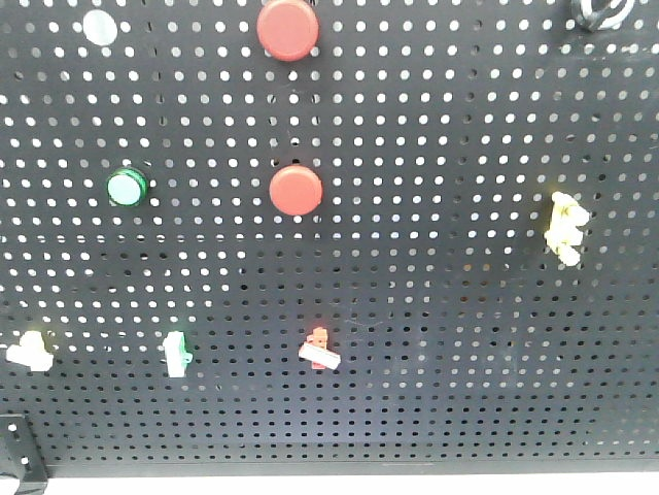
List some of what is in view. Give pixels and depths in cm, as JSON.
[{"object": "red white small knob", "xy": [315, 350], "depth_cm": 44.8}, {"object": "yellow white small knob", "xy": [32, 352], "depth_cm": 44.9}, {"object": "black perforated pegboard panel", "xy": [237, 236], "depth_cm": 41.0}, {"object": "green white small knob", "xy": [178, 357], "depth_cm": 44.4}]
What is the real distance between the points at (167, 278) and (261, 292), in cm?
7.9
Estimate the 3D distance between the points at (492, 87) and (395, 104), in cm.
7.0
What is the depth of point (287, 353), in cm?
46.6
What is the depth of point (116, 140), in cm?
37.9
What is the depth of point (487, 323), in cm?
45.4
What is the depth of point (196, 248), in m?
0.414
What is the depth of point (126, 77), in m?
0.358
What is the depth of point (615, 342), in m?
0.469
